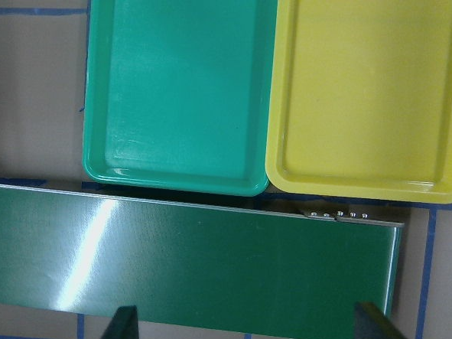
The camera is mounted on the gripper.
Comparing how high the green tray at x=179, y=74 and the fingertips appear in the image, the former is higher.
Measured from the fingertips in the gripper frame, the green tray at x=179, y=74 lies 6.4 centimetres left, 16.9 centimetres up and 34.2 centimetres forward.
